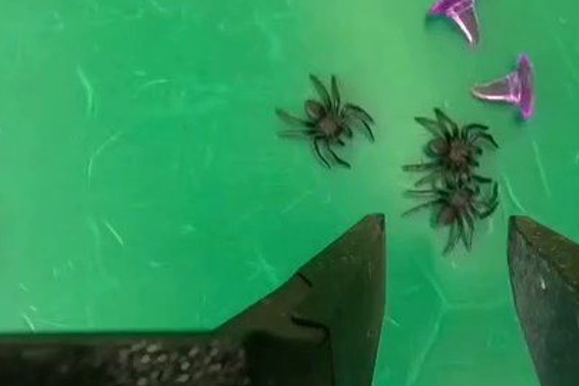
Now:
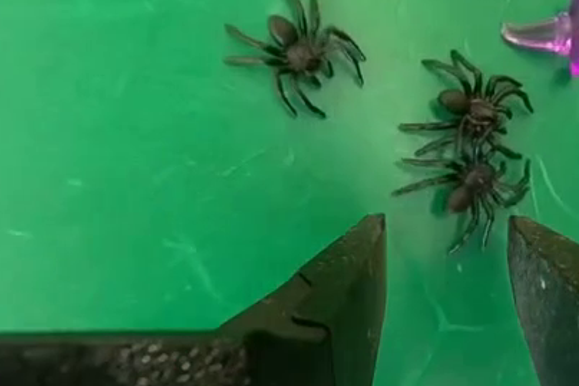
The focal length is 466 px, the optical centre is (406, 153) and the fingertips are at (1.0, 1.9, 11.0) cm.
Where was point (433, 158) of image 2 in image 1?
[427, 188]
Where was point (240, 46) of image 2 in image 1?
[286, 123]
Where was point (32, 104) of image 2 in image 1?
[153, 176]
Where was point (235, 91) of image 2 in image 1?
[286, 154]
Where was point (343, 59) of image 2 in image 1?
[358, 125]
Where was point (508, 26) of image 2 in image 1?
[474, 86]
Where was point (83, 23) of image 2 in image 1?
[180, 117]
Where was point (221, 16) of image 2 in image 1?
[272, 103]
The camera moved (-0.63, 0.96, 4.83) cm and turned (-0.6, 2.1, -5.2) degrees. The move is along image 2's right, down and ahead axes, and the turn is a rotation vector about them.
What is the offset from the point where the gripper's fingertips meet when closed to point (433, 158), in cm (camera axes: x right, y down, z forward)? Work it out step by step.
Same point in image 1: (427, 188)
Lens distortion: small
Corrected for the turn = (427, 188) rotated by (0.6, -2.1, 5.2) degrees = (407, 184)
Disparity in x = 407 - 433 = -26 px
Pixels from centre = 407 - 406 = 1 px
Depth = (focal length × move right - pixels from centre × move ahead) / disparity = (466 × (-0.63) - 1 × 4.83) / (-26) = (-293.58 - 4.83) / (-26) = -298.41 / (-26) = 11.5 cm
Right of the camera = (x - centre x) × depth / focal length = (433 - 406) × 11.5 / 466 = 0.7 cm
Down from the camera = (y - centre y) × depth / focal length = (158 - 153) × 11.5 / 466 = 0.1 cm
Offset = (right, down, depth) - fingertips = (0.7, 0.1, 11.5) - (1.0, 1.9, 11.0) = (-0.3, -1.8, 0.5) cm
If I closed now, would that point be between the fingertips? maybe
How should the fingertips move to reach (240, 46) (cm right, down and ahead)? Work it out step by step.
Same point in image 1: (286, 123)
Lens distortion: small
Corrected for the turn = (286, 123) rotated by (0.6, -2.1, 5.2) degrees = (271, 106)
Disparity in y = 106 - 46 = 60 px
Pixels from centre = 106 - 153 = -47 px
Depth = (focal length × move down - pixels from centre × move ahead) / disparity = (466 × 0.96 - (-47) × 4.83) / 60 = (447.36 - (-227.01)) / 60 = 674.37 / 60 = 11.2 cm
Right of the camera = (x - centre x) × depth / focal length = (240 - 406) × 11.2 / 466 = -4.0 cm
Down from the camera = (y - centre y) × depth / focal length = (46 - 153) × 11.2 / 466 = -2.6 cm
Offset = (right, down, depth) - fingertips = (-4.0, -2.6, 11.2) - (1.0, 1.9, 11.0) = (-5.0, -4.5, 0.2) cm
If I closed now, would that point be between the fingertips? no
